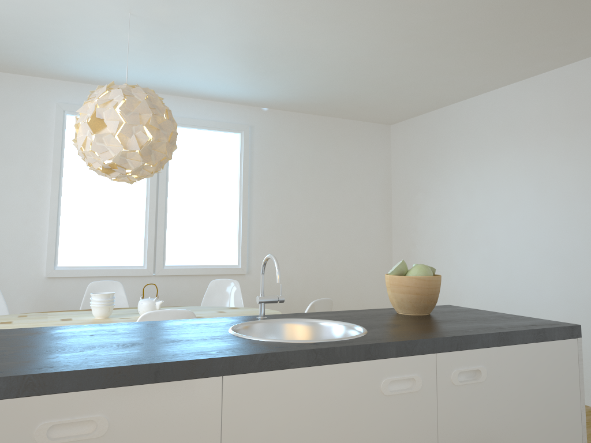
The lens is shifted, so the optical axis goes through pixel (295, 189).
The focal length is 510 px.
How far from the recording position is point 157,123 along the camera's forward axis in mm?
3113

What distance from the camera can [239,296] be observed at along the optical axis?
4391mm

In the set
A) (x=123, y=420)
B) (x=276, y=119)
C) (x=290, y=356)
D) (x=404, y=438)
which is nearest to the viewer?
(x=123, y=420)

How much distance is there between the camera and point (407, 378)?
53.0 inches

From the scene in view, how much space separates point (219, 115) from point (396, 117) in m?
2.07

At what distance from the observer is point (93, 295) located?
10.5ft

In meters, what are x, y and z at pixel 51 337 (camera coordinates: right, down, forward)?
(-0.64, 0.39, 1.34)

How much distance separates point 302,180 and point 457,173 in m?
1.67

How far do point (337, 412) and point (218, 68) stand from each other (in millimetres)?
3612

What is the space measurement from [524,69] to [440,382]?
12.1 ft

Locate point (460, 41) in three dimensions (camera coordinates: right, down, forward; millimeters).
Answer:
(1215, -1088, 3767)

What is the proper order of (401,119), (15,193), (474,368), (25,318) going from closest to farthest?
(474,368) → (25,318) → (15,193) → (401,119)

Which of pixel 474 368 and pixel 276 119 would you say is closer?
pixel 474 368

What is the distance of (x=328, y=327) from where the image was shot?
1.65 m

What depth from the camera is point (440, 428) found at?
4.47ft

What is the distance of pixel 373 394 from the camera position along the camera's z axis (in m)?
1.28

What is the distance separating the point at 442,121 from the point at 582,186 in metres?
1.78

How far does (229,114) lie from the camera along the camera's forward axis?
5.44 meters

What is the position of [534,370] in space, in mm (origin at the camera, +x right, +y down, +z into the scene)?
(716, 545, 1533)

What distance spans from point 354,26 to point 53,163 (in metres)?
2.94

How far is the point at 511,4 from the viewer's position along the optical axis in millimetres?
3180

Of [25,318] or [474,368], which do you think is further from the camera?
[25,318]

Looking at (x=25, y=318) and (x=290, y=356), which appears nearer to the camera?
(x=290, y=356)
